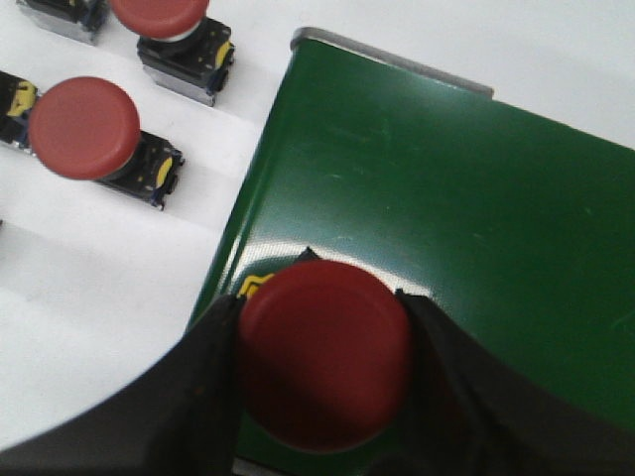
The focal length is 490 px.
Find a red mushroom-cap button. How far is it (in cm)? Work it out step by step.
Location: (84, 129)
Edge pixels: (30, 128), (139, 128)
Apparent size = 139 - 30 = 109 px
Actual size ≈ 3.7 cm
Distance = focal length · actual size / apparent size = 490 · 3.7 / 109 = 16.6 cm
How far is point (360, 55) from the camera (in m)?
0.188
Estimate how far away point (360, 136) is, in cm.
18.3
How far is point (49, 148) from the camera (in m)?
0.172
